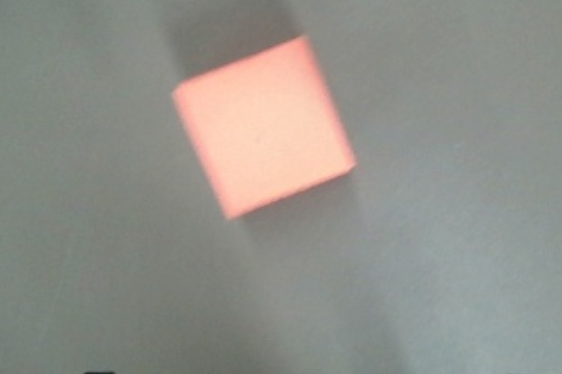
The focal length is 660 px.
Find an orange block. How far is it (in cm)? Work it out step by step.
Position in the image: (258, 115)
Edges: (199, 154), (331, 101)
Size in pixels = √((331 - 199)² + (154 - 101)²) = 142 px
True size ≈ 6.2 cm
Distance = focal length × true size / size in pixels = 660 × 6.2 / 142 = 28.8 cm
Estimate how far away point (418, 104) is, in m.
0.348
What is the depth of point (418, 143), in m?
0.352
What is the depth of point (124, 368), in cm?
36.4
